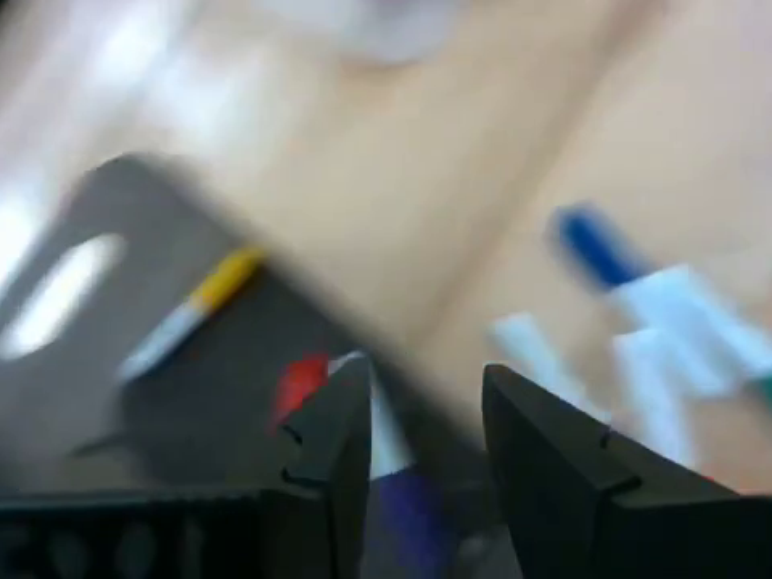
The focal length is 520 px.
### Is there more horizontal room between the yellow marker at pixel (195, 306) and the left edge of the photo than between it and the right edge?
No.

### If the left half of the photo were blacked out, could you still see the yellow marker at pixel (195, 306)?
No.

### To look directly at the grey tray at pixel (211, 410), should a person facing the camera head-on turn left or right?
Right.

